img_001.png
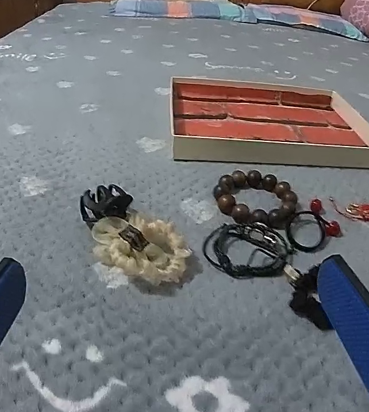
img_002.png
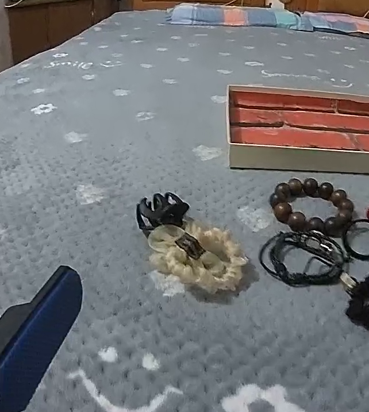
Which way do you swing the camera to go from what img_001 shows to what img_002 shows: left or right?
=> left
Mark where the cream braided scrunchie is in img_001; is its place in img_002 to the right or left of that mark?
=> right
